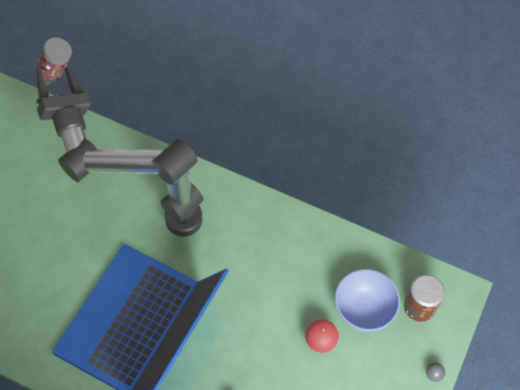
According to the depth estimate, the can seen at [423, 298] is 2.04 metres from the camera.
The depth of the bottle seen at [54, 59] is 2.07 metres.
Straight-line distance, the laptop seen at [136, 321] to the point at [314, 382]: 0.42 metres.
